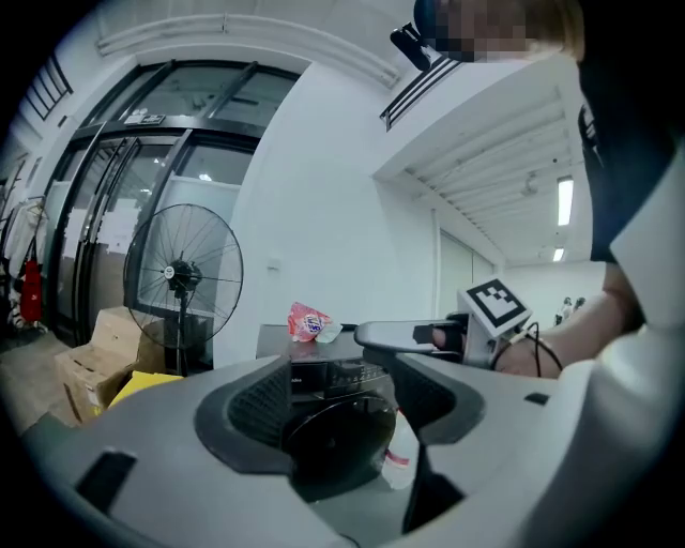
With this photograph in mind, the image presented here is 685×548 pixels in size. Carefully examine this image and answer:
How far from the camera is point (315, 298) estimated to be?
1282 millimetres

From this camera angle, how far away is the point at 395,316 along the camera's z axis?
164.3cm

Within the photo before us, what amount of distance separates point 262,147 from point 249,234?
842 mm

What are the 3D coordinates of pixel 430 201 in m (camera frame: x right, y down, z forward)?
(1.247, -1.052, 2.069)

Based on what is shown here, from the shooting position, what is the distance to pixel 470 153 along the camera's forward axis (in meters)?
1.24

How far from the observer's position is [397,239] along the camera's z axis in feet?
5.72

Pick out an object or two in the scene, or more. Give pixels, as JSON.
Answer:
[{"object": "floor fan", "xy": [181, 272]}]

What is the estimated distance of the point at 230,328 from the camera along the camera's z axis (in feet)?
3.19

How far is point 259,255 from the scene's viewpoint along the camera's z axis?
1113 mm

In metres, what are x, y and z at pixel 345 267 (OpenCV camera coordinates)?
(0.004, -0.063, 1.421)

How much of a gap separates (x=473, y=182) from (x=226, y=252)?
2755mm

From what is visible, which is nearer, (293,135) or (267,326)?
(267,326)

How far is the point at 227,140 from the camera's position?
4.152ft

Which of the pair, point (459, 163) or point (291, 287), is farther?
point (459, 163)

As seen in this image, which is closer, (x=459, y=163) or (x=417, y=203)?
(x=459, y=163)

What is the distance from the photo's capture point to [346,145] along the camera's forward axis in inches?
59.79

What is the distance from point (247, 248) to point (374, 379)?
1140 millimetres

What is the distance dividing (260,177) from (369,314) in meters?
1.55
